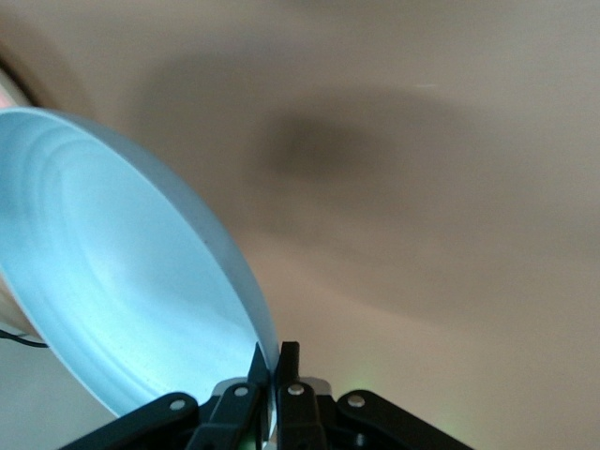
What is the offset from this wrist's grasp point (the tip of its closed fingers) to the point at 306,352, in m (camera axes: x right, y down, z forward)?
(0.016, 0.102, 0.299)

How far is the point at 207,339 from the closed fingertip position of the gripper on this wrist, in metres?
0.049

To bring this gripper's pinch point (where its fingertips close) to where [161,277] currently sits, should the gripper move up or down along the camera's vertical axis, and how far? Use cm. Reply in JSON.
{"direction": "up", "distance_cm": 3.4}

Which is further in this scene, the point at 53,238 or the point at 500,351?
the point at 500,351

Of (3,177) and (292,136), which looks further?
(292,136)

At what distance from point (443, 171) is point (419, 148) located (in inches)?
0.93

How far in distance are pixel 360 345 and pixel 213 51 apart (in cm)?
33.0

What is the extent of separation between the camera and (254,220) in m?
0.354

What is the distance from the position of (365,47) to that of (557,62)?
0.348 feet

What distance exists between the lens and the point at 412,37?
212 millimetres

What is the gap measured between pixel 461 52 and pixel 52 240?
25.5 cm

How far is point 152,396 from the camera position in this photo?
0.721ft

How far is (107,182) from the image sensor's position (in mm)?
163

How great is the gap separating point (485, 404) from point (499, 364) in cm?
7.8

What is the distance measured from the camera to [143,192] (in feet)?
0.514

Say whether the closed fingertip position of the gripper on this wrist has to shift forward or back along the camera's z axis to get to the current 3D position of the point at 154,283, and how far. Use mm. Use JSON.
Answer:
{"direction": "forward", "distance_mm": 27}

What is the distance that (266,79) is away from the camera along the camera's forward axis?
26.2cm

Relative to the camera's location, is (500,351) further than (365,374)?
No

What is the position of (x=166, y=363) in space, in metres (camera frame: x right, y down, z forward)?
(-0.080, 0.081, 0.213)

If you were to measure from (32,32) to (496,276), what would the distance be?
0.444 metres

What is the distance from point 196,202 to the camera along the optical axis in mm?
133

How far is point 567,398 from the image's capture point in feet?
1.122

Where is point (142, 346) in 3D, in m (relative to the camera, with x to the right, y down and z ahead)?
(-0.096, 0.072, 0.216)

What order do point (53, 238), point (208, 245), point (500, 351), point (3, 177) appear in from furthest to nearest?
1. point (500, 351)
2. point (53, 238)
3. point (3, 177)
4. point (208, 245)

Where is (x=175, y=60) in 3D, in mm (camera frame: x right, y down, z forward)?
(-98, -129, 280)

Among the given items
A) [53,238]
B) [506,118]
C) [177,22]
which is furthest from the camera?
[177,22]

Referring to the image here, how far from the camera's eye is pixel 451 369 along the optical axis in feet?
1.244
